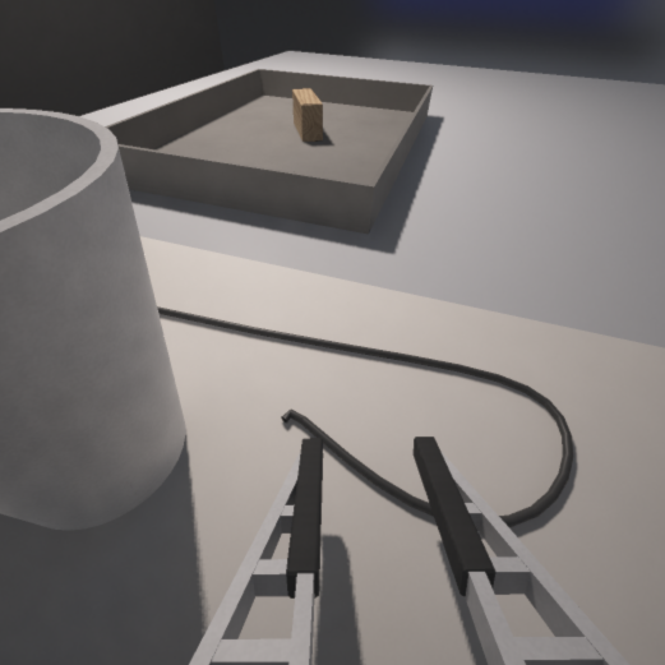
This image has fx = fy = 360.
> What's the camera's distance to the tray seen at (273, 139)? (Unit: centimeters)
Its depth is about 35.5 cm.
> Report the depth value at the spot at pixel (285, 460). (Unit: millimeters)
Roughly 123 mm.
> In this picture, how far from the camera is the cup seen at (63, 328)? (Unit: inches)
About 2.3 in from the camera.
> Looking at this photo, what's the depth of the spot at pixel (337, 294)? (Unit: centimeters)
18.9 cm from the camera.
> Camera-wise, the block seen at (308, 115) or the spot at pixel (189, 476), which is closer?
I'd say the spot at pixel (189, 476).
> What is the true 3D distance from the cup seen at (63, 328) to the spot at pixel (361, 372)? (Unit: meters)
Somewhere around 0.111 m.
